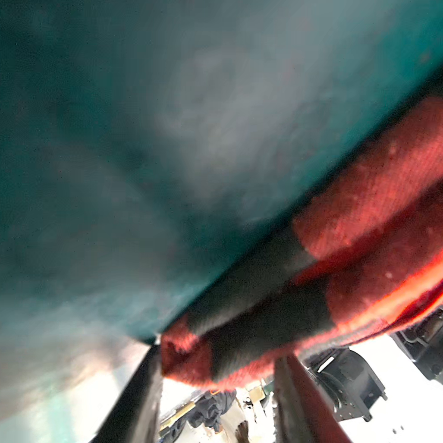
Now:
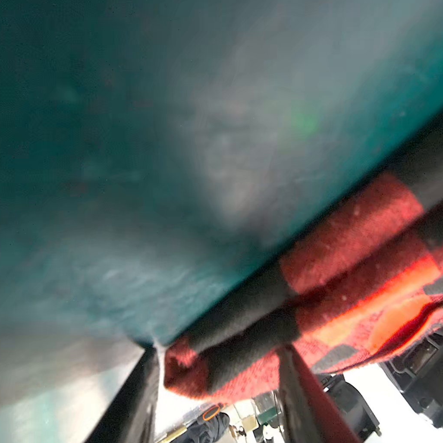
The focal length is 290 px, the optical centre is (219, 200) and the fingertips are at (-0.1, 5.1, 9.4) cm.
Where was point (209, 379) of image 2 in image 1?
[213, 367]
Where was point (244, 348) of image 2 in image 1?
[253, 328]
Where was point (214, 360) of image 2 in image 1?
[218, 344]
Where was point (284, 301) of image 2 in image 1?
[300, 269]
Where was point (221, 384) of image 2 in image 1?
[228, 372]
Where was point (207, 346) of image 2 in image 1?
[209, 328]
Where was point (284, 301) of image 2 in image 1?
[300, 270]
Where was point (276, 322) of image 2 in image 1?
[289, 295]
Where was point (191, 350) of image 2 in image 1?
[191, 333]
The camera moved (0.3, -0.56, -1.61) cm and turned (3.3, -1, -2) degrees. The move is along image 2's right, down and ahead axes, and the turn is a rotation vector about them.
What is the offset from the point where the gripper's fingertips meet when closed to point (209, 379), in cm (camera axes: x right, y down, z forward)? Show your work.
Same point in image 1: (213, 367)
Lens distortion: small, but non-square pixels can throw off triangulation
Depth ≈ 10.0 cm
Right of the camera ≈ -0.4 cm
Down from the camera ≈ 5.8 cm
From the fingertips = (right, down, depth) - fingertips = (-0.4, 5.8, 10.0) - (-0.1, 5.1, 9.4) = (-0.3, 0.7, 0.6) cm
Between the fingers? yes
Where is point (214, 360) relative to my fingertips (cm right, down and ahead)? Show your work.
Same point in image 1: (218, 344)
Lens distortion: small
Corrected for the turn = (218, 344) rotated by (-3.3, 1, 2) degrees = (218, 365)
Shift in y = 365 - 360 = 5 px, too small to triangulate
Depth ≈ 10.0 cm
Right of the camera ≈ -0.2 cm
Down from the camera ≈ 5.1 cm
From the fingertips = (right, down, depth) - fingertips = (-0.2, 5.1, 10.0) - (-0.1, 5.1, 9.4) = (-0.1, 0.0, 0.6) cm
Between the fingers? maybe
